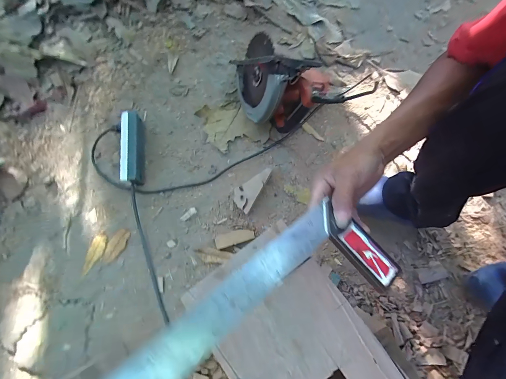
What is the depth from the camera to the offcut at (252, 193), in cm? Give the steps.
Edges: (270, 167), (243, 213)
Real size parallel to the image plane ≈ 13.1 cm
Size in pixels = √((270 − 243)² + (213 − 167)²) = 53 px
Focal length ≈ 240 px
Depth = focal length × real size ÷ size in pixels = 240 × 13.1 ÷ 53 = 59.3 cm
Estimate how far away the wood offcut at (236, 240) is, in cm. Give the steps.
Edges: (215, 244), (253, 231)
Real size parallel to the image plane ≈ 9.8 cm
Size in pixels = √((253 − 215)² + (244 − 231)²) = 40 px
Depth = focal length × real size ÷ size in pixels = 240 × 9.8 ÷ 40 = 58.8 cm
